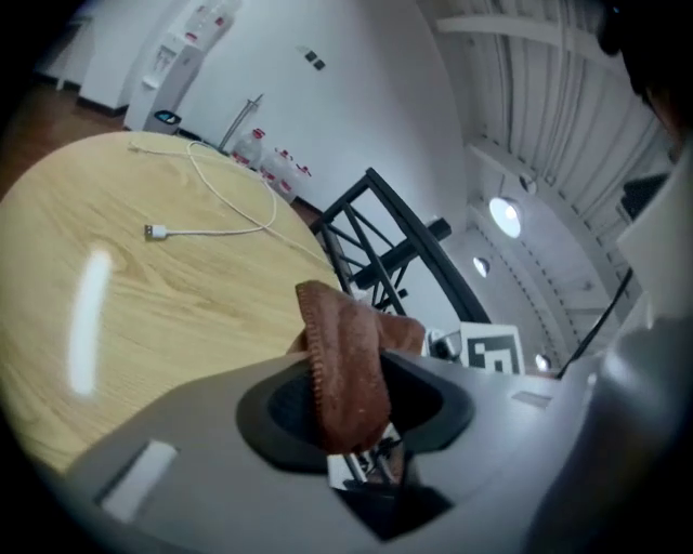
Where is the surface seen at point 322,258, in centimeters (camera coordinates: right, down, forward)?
(-5.4, -3.1, 38.4)

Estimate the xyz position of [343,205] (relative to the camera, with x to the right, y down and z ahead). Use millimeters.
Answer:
(-4, -331, 780)

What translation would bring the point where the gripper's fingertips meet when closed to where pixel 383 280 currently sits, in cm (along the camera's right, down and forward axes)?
(13.6, -1.8, 47.5)

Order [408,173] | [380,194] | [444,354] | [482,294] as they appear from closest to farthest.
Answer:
[444,354] → [380,194] → [408,173] → [482,294]

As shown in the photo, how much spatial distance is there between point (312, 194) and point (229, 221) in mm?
1761

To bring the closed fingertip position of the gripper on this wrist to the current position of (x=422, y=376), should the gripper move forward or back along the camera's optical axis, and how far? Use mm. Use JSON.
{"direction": "back", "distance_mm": 41}

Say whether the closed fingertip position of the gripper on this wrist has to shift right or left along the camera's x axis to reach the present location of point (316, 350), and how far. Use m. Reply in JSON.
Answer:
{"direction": "left", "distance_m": 0.024}

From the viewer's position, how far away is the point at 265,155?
48.82 inches

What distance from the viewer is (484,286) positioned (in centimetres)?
275.0

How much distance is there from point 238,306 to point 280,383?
144mm

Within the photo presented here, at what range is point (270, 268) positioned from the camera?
0.24m

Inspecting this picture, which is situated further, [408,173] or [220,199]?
[408,173]

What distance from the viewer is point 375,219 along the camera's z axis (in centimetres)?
221.7

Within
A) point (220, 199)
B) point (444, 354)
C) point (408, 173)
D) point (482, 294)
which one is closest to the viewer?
point (444, 354)

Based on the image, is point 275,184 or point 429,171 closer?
point 275,184

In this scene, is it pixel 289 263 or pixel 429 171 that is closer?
pixel 289 263

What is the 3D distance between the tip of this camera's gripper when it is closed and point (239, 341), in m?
0.13

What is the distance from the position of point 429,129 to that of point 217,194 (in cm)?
213.6

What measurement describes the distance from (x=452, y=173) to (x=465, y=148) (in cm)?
39.7

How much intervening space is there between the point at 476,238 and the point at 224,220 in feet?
13.85

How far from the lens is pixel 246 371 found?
0.07 meters

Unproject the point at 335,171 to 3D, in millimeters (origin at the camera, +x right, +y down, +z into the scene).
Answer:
(-103, -1086, 1606)

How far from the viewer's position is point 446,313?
8.556 feet

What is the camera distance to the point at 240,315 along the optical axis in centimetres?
16.8

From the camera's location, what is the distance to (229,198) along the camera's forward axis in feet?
0.79

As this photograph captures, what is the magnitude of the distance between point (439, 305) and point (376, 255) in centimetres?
272.5

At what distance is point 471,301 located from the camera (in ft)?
1.27
